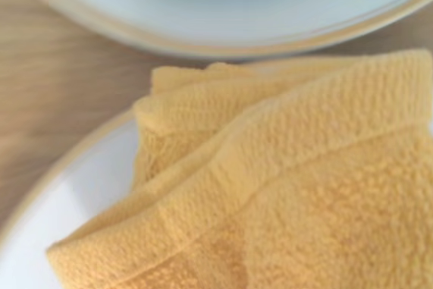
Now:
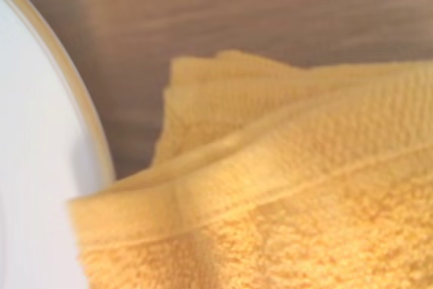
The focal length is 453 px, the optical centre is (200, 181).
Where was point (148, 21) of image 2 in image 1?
out of view
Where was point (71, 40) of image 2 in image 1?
out of view
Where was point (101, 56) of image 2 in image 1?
out of view
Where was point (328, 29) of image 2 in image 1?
out of view
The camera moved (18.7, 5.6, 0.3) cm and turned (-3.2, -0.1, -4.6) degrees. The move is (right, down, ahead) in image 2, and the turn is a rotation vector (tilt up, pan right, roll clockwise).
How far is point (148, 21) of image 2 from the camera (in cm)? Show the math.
Same point in image 1: out of view, so can't triangulate
Depth ≈ 16.6 cm
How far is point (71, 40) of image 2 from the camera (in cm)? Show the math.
Same point in image 1: out of view, so can't triangulate
Depth ≈ 17.4 cm
